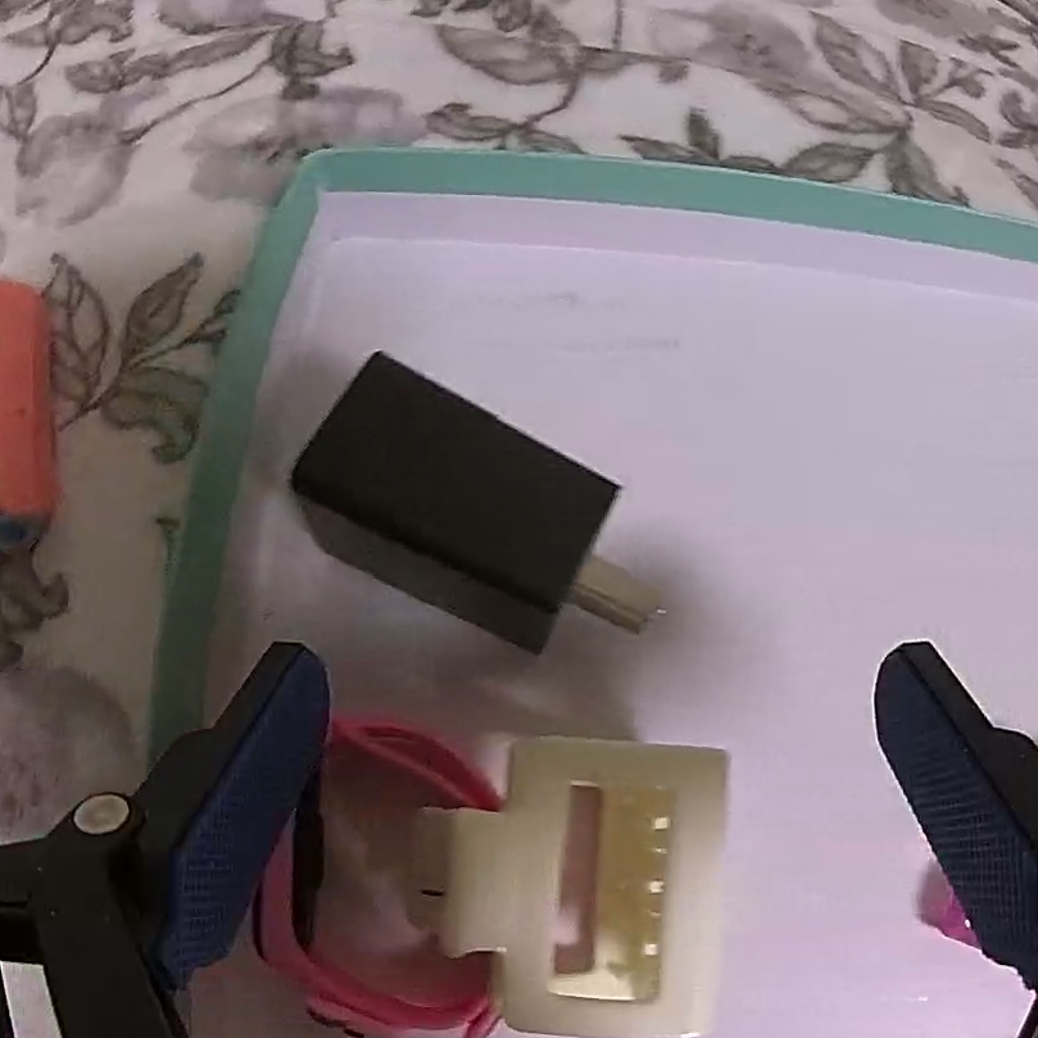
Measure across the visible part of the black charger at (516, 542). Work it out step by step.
Real size ≈ 6.6 cm
Edge pixels: (317, 431), (651, 617)
Apparent size = sqrt((651 - 317)^2 + (617 - 431)^2) = 382 px
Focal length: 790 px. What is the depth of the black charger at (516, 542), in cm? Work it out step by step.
Depth = focal length * real size / apparent size = 790 * 6.6 / 382 = 13.6 cm
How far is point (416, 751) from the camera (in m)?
0.13
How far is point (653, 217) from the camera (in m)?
0.19
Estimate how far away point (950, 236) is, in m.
0.20
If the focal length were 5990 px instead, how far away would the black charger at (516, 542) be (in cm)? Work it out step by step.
Depth = focal length * real size / apparent size = 5990 * 6.6 / 382 = 103.5 cm
